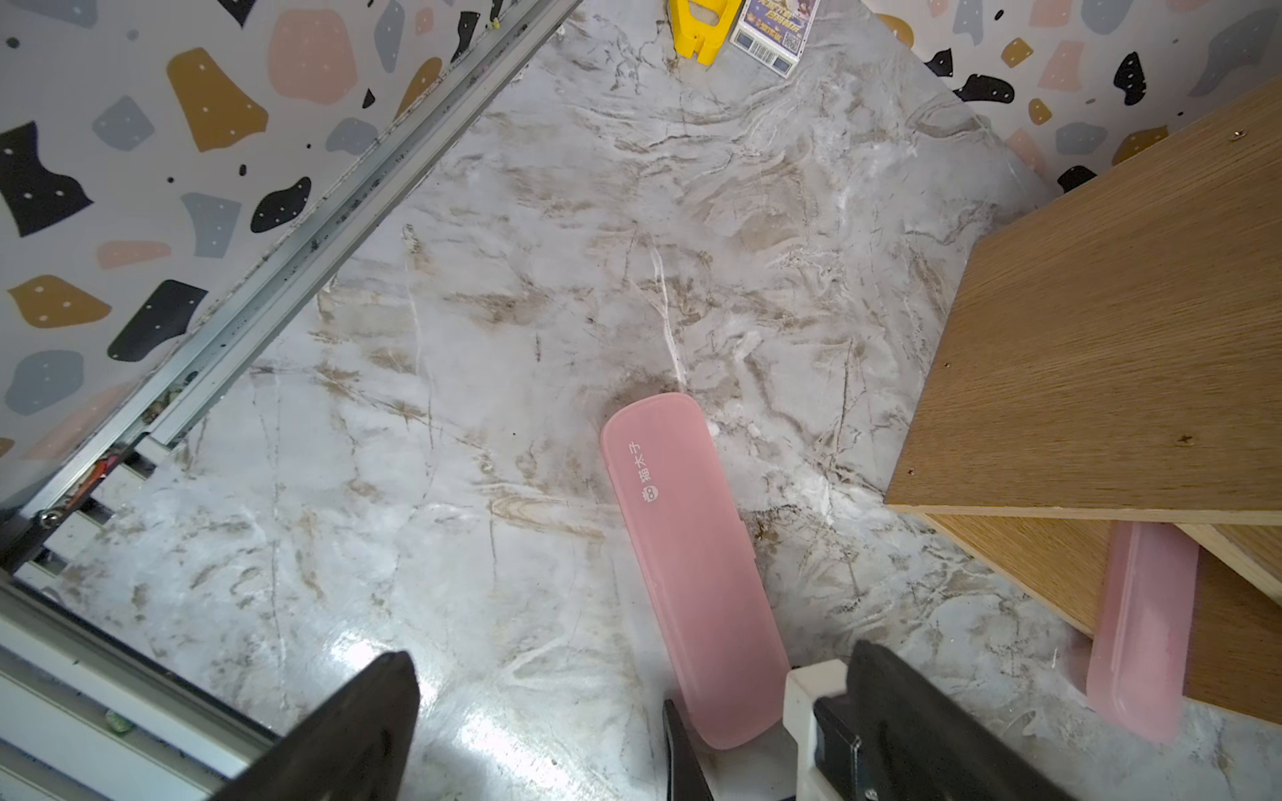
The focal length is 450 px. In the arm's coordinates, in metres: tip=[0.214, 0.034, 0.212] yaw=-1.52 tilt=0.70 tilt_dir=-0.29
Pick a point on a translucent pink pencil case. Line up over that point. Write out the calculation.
Translucent pink pencil case: at (693, 575)
Where the gripper would land: (547, 560)
Gap right in the image ≈ 0.092 m
Gap up in the image ≈ -0.010 m
Image right, in the arm's axes = (cos(yaw), sin(yaw)) = (cos(-1.52), sin(-1.52)) = (0.051, -0.999)
Image up, in the arm's axes = (-sin(yaw), cos(yaw)) = (0.999, 0.051)
Move = gap right · image right + gap up · image up = 0.092 · (0.051, -0.999) + (-0.010) · (0.999, 0.051) = (-0.005, -0.092) m
New position = tip + move = (0.214, 0.034) + (-0.005, -0.092) = (0.209, -0.058) m
Length of the move = √((-0.005)² + (-0.092)²) = 0.092 m
Lined up before moving (within 0.02 m)? 0.092 ≥ 0.02, so no
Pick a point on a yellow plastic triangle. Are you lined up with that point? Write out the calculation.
Yellow plastic triangle: at (698, 27)
Where the gripper would land: (547, 560)
Gap right in the image ≈ 0.104 m
Gap up in the image ≈ 0.386 m
Image right, in the arm's axes = (cos(yaw), sin(yaw)) = (cos(-1.52), sin(-1.52)) = (0.051, -0.999)
Image up, in the arm's axes = (-sin(yaw), cos(yaw)) = (0.999, 0.051)
Move = gap right · image right + gap up · image up = 0.104 · (0.051, -0.999) + 0.386 · (0.999, 0.051) = (0.391, -0.084) m
New position = tip + move = (0.214, 0.034) + (0.391, -0.084) = (0.605, -0.050) m
Length of the move = √(0.391² + (-0.084)²) = 0.400 m
Lined up (within 0.02 m)? 0.400 ≥ 0.02, so no
